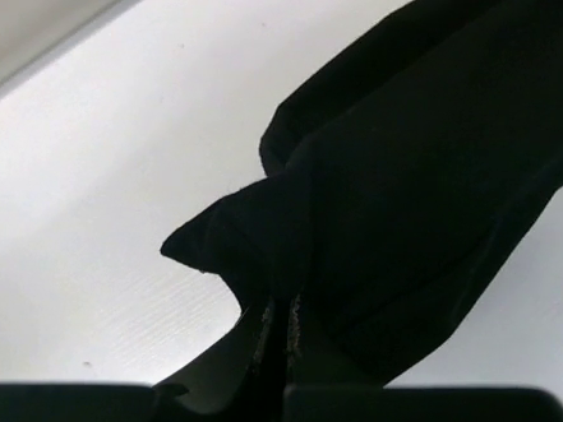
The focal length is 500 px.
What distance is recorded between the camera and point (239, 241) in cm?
13.3

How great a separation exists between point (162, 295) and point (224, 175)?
0.125 metres

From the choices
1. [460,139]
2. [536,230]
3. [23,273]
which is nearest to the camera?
[460,139]

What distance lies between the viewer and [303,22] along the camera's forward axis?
503 mm

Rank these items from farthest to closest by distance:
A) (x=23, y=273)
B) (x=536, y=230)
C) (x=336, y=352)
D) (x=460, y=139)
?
(x=23, y=273) → (x=536, y=230) → (x=460, y=139) → (x=336, y=352)

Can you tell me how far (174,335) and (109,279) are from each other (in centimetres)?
8.3

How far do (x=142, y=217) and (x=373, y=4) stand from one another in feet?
1.002

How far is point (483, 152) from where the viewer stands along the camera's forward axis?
0.150 meters

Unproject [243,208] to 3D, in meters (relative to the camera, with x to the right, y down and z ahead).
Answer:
(-0.010, -0.001, 0.132)

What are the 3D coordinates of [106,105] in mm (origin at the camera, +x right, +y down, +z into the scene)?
(-174, -105, 513)

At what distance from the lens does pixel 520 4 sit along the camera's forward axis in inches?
6.25

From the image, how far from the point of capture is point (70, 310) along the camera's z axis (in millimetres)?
470

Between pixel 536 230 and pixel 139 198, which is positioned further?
pixel 139 198

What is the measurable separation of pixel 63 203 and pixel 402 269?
426 millimetres

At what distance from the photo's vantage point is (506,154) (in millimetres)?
150

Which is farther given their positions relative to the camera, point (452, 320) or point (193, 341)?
point (193, 341)

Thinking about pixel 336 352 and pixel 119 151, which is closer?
pixel 336 352

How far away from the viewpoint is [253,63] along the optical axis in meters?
0.501

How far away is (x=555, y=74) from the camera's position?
151mm

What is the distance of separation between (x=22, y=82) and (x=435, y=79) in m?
0.497

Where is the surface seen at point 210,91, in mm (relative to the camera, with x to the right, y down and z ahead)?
(-69, -117, 501)

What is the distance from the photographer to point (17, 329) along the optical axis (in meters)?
0.474

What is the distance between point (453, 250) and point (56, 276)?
0.424m
